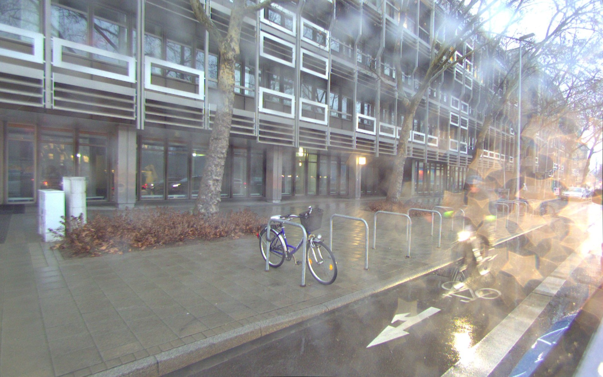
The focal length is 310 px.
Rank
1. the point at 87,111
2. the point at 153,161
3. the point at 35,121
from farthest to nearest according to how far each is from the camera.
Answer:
the point at 153,161, the point at 35,121, the point at 87,111

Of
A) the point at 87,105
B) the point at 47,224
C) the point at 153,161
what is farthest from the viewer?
the point at 153,161

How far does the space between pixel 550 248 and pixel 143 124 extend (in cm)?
1250

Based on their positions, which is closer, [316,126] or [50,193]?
[50,193]

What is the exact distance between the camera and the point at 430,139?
26.4 meters

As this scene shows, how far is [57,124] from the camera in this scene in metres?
12.6

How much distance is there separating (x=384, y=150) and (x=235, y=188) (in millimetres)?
10441

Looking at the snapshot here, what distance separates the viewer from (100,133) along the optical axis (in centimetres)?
1375

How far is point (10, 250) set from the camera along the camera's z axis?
5497mm

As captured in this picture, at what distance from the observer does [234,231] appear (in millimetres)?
7774

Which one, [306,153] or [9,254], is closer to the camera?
[9,254]

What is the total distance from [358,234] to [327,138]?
32.2 ft

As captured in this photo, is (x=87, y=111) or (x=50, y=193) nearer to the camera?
(x=50, y=193)

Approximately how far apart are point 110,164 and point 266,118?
7.23 meters

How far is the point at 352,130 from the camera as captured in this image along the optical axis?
1922 centimetres

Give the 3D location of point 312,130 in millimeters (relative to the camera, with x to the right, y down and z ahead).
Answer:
(833, -2827, 16907)

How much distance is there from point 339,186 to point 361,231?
1597 cm

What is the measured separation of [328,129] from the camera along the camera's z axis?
1771cm

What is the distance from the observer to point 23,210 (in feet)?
32.8

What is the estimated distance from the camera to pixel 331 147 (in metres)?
19.5

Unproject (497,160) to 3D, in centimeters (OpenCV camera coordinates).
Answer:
(2559, -308, 3995)

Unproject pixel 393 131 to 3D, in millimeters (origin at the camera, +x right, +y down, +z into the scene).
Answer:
(7512, -4048, 24400)

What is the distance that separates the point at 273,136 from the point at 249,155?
8900mm
